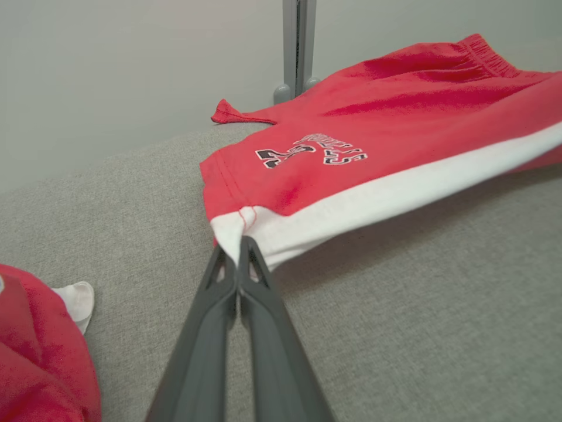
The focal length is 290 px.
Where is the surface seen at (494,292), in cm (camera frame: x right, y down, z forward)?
(11.0, 4.2, 15.7)

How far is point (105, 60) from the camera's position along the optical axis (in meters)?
0.456

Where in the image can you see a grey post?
[303,47]

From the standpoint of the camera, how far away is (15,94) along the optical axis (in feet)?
1.392

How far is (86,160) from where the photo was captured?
0.549 metres

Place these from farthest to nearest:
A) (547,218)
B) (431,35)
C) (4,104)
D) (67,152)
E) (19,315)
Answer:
1. (431,35)
2. (67,152)
3. (4,104)
4. (547,218)
5. (19,315)

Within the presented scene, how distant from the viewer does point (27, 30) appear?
0.384m

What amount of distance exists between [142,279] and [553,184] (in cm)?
27.9

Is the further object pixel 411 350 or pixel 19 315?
pixel 411 350

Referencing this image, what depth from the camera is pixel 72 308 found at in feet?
0.482

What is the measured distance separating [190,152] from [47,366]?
208 millimetres

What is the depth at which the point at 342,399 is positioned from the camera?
124mm

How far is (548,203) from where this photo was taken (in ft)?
0.653

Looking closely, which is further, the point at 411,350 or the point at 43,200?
the point at 43,200

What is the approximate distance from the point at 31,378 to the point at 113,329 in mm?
65

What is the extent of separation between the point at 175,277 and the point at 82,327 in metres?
0.057

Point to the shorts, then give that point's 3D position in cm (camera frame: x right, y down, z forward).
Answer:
[396,146], at (7.7, -4.3, 20.5)

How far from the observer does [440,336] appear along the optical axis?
0.142m

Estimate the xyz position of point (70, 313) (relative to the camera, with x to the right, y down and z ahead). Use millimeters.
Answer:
(-118, 58, 145)
